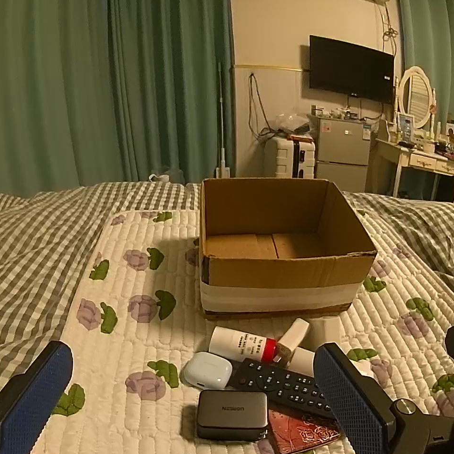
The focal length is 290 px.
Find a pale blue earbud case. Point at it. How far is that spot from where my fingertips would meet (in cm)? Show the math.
Where the fingertips would meet: at (192, 336), depth ≈ 13.1 cm
Pale blue earbud case: at (207, 368), depth ≈ 30.5 cm
Ahead = object depth - fingertip depth = 30.5 - 13.1 = 17.4 cm
Right of the fingertips ≈ 1.6 cm
Down from the fingertips ≈ 8.3 cm
Distance = √(ahead² + right² + down²) = √(17.4² + 1.6² + 8.3²) = 19.3 cm
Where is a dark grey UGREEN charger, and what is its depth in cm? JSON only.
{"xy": [232, 413], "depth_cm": 24.2}
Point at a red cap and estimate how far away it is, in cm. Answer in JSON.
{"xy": [270, 350], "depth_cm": 31.4}
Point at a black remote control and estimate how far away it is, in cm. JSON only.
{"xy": [282, 387], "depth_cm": 27.2}
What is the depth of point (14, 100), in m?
0.94
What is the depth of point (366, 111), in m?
1.77
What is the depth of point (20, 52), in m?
0.88
